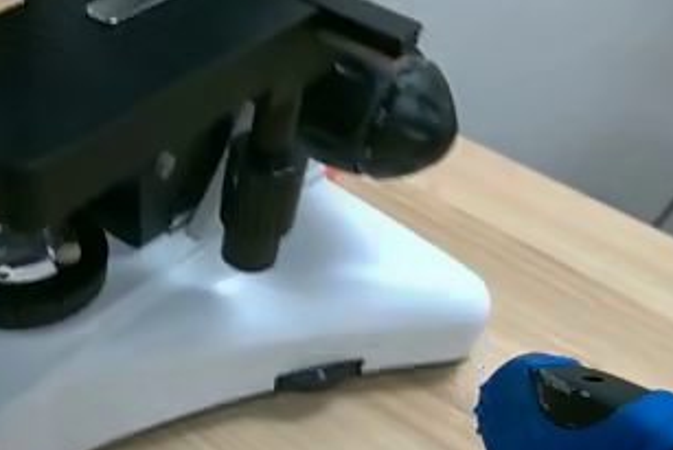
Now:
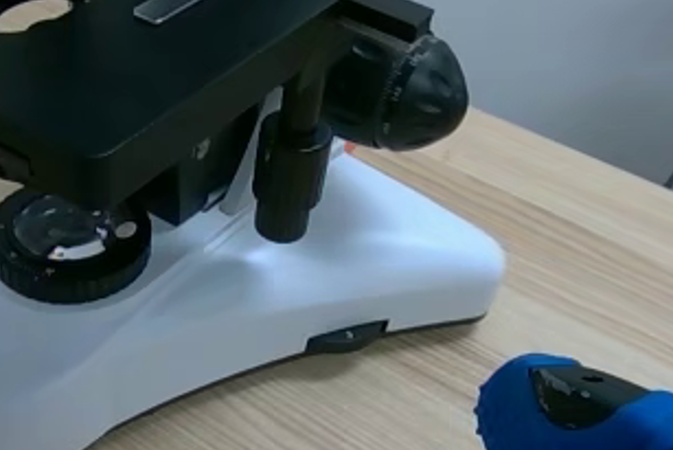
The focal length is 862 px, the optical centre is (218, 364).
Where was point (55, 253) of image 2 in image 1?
[0, 273]
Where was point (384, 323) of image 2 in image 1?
[359, 363]
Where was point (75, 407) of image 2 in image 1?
[14, 444]
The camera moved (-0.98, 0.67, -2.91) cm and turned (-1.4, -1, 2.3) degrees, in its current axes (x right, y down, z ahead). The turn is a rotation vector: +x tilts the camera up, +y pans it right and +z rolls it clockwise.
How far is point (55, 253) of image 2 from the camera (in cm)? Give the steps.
Match in image 1: (0, 273)
Lens distortion: small
Without the rotation = (0, 273) rotated by (1.4, 1, -2.3) degrees = (11, 261)
Shift in x = 11 - 55 = -44 px
Pixels from centre = 11 - 218 = -207 px
Depth = (focal length * move right - pixels from centre * move ahead) / shift = (862 * (-0.98) - (-207) * (-2.91)) / (-44) = (-844.76 - 602.37) / (-44) = -1447.13 / (-44) = 32.9 cm
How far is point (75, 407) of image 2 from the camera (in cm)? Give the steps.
Match in image 1: (14, 444)
Lens distortion: small
Without the rotation = (14, 444) rotated by (1.4, 1, -2.3) degrees = (33, 430)
Shift in x = 33 - 75 = -42 px
Pixels from centre = 33 - 218 = -185 px
Depth = (focal length * move right - pixels from centre * move ahead) / shift = (862 * (-0.98) - (-185) * (-2.91)) / (-42) = (-844.76 - 538.35) / (-42) = -1383.11 / (-42) = 32.9 cm
